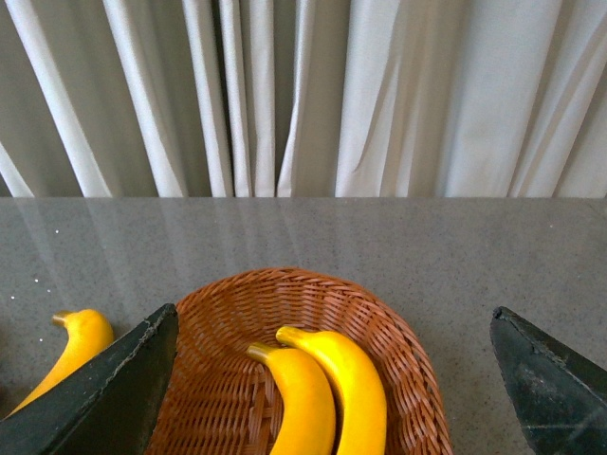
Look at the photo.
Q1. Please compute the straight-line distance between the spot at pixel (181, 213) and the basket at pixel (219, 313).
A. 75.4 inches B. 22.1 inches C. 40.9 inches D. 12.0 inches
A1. D

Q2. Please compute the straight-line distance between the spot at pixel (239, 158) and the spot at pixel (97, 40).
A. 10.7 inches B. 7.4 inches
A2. A

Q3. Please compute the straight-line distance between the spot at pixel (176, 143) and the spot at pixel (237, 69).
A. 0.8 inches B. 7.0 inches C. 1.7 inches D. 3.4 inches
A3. B

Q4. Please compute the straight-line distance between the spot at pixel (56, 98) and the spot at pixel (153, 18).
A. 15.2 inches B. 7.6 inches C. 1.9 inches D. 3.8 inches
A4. B

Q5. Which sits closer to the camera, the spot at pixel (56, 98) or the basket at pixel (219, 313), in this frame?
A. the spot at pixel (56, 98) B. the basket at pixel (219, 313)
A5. B

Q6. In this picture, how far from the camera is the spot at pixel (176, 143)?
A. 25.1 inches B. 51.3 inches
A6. A

